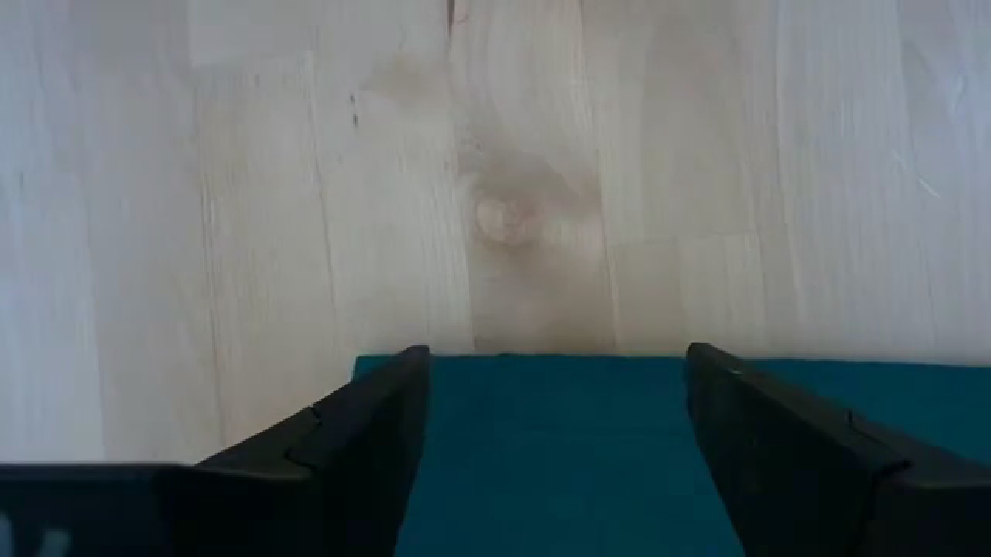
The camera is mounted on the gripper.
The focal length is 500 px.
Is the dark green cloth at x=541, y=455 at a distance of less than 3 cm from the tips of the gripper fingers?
no

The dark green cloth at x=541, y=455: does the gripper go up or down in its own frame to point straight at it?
down

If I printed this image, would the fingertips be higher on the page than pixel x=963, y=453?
yes

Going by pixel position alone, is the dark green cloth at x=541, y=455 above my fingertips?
no

